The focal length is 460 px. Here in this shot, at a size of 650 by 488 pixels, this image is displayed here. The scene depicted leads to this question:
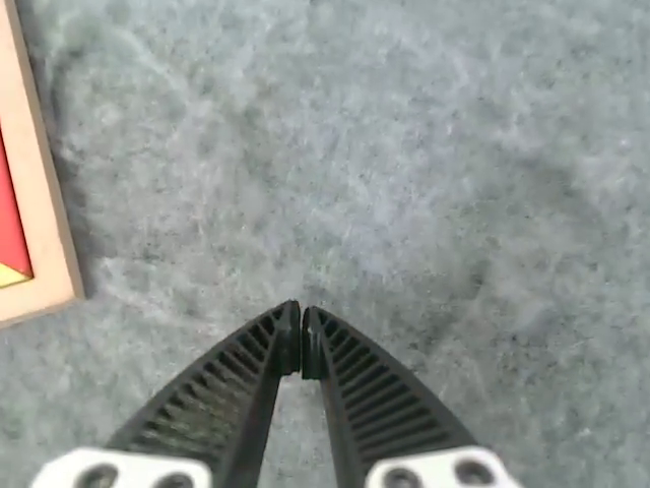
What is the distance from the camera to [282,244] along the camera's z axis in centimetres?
15.5

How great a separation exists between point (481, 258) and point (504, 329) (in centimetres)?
2.5

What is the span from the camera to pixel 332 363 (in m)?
0.10

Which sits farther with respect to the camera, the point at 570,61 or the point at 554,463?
the point at 570,61

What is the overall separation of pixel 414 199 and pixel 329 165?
0.108 ft

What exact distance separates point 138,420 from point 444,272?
0.11 m

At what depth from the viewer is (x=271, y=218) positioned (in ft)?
0.52

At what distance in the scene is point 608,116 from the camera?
0.587 feet

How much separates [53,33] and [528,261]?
0.19 metres

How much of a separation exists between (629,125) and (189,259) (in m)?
0.17

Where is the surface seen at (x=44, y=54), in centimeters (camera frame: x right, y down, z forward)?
(-10.4, -6.8, 16.3)

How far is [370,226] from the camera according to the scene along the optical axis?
0.16m

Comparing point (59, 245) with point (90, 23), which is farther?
point (90, 23)

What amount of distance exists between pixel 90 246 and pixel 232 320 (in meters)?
0.05

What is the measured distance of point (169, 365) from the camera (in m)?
0.14

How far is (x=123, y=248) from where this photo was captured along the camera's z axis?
151mm

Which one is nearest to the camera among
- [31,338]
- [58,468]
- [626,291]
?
[58,468]

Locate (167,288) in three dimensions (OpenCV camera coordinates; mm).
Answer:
(-54, 14, 149)

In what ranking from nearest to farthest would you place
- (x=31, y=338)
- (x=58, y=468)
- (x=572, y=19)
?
(x=58, y=468) < (x=31, y=338) < (x=572, y=19)

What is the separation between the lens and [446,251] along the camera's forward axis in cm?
16.1

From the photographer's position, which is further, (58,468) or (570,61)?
(570,61)

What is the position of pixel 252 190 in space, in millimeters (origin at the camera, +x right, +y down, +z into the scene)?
(-29, -19, 158)

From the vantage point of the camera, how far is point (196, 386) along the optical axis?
9.3 centimetres
